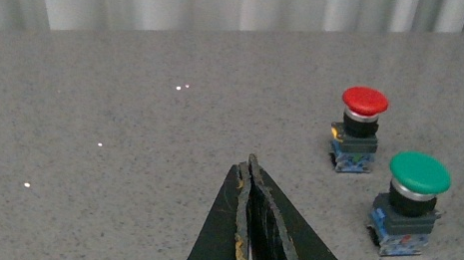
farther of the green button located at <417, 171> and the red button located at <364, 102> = red button
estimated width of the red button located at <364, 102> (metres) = 0.036
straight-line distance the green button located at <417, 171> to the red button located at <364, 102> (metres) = 0.085
